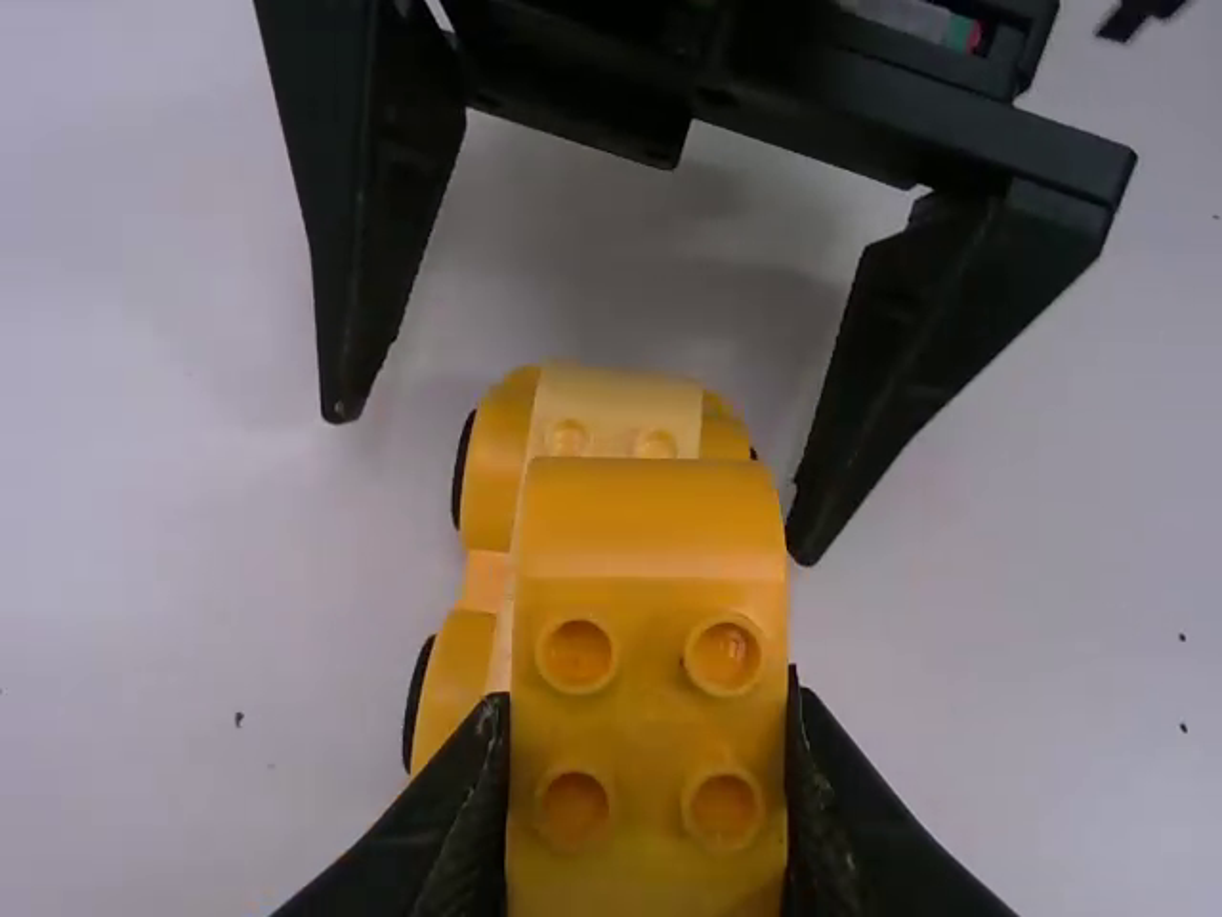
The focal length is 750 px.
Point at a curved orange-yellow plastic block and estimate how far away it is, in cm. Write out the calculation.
Pixel: (646, 616)
Endpoints: (510, 686), (785, 686)
Size in pixels = 785 - 510 = 275 px
Real size ~ 3.1 cm
Depth = focal length * real size / size in pixels = 750 * 3.1 / 275 = 8.5 cm
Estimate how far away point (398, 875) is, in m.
0.06
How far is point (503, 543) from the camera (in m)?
0.15
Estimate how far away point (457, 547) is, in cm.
16.8
